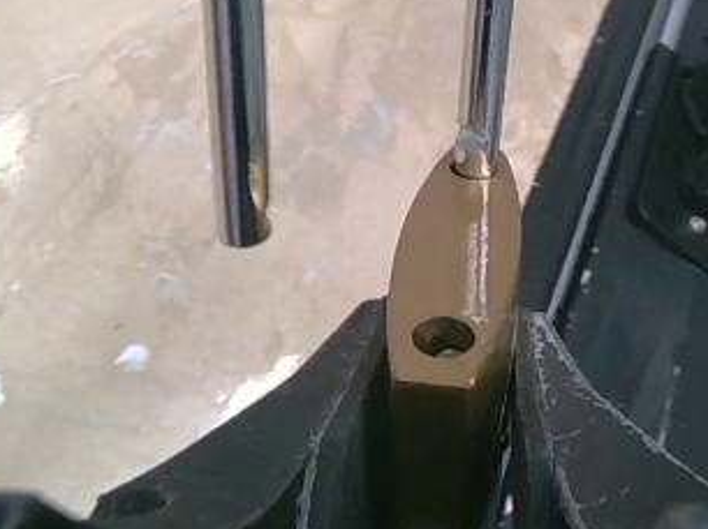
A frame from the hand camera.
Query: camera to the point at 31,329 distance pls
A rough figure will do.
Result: 299 mm.
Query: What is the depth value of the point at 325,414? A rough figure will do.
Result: 101 mm.
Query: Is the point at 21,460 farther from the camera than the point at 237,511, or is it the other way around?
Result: The point at 21,460.
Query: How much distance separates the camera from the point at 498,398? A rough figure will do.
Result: 123 mm.
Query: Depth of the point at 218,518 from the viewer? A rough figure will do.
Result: 73 mm.
